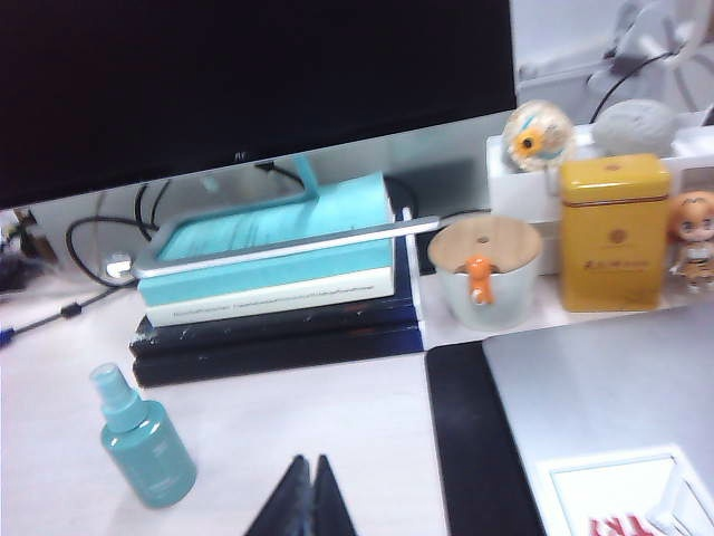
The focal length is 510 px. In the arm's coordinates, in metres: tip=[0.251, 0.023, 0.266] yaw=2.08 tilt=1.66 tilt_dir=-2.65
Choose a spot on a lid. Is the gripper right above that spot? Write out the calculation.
Lid: pixel (623, 178)
Spot straight below the gripper: below the image
Error right in the image ~ 0.203 m
Error up in the image ~ 0.346 m
Image right, in the arm's axes = (cos(yaw), sin(yaw)) = (cos(2.08), sin(2.08)) = (-0.487, 0.873)
Image up, in the arm's axes = (-sin(yaw), cos(yaw)) = (-0.873, -0.487)
Move = error right * image right + error up * image up = 0.203 * (-0.487, 0.873) + 0.346 * (-0.873, -0.487) = (-0.401, 0.009) m
Goal = tip + move = (0.251, 0.023) + (-0.401, 0.009) = (-0.150, 0.032) m
Distance to move = sqrt((-0.401)**2 + 0.009**2) = 0.401 m
Lined up (within 0.02 m)? 0.401 >= 0.02, so no
